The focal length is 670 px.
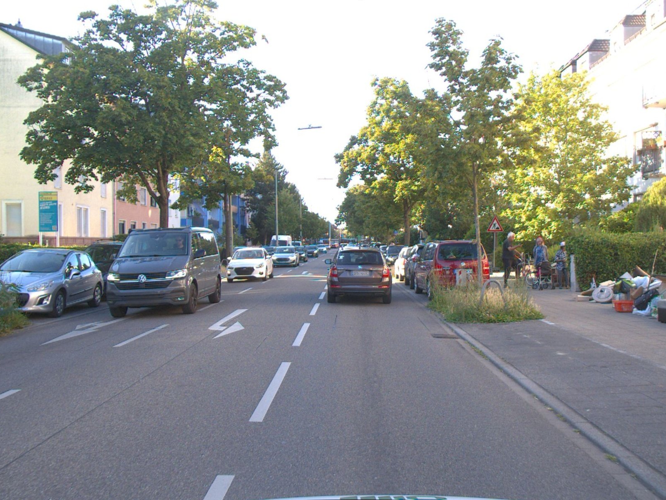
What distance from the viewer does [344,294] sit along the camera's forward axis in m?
16.9

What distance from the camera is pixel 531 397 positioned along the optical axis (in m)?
7.05

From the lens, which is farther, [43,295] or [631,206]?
[631,206]

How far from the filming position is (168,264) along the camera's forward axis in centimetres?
1556

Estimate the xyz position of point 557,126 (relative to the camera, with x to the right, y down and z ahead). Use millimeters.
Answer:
(9791, -5150, 28974)

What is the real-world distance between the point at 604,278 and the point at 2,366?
16.4 meters

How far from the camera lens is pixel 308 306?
1701 centimetres

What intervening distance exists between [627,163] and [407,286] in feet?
37.3

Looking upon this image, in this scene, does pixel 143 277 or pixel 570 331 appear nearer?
pixel 570 331

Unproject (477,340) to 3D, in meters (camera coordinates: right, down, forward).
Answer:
(2.40, 1.43, 11.12)

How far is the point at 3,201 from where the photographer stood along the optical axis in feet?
137

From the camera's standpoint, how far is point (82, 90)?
23.8m

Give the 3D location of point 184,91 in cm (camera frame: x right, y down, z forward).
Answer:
(-569, -577, 2597)

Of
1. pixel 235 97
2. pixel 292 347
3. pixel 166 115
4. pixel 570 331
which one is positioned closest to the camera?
pixel 292 347

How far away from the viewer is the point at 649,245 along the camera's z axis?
19.4m

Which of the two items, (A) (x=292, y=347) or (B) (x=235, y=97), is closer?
(A) (x=292, y=347)

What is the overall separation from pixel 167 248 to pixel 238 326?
571cm

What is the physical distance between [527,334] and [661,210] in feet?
51.7

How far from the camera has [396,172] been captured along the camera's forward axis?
35651 mm

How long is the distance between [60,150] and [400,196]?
16.4 metres

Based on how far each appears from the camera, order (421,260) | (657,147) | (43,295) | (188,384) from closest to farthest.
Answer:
1. (188,384)
2. (43,295)
3. (421,260)
4. (657,147)

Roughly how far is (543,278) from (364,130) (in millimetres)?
14966

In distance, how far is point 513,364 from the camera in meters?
8.81
